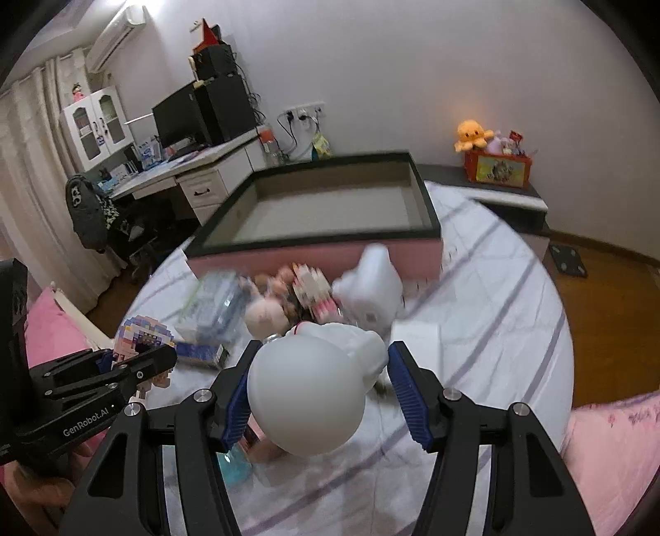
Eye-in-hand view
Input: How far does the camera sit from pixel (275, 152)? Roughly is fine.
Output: ~52 inches.
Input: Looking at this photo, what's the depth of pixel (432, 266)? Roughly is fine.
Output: ~9 inches.
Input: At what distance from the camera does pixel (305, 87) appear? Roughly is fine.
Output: ~42 inches.
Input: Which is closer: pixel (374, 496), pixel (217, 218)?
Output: Pixel (374, 496).
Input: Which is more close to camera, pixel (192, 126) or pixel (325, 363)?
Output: Pixel (325, 363).
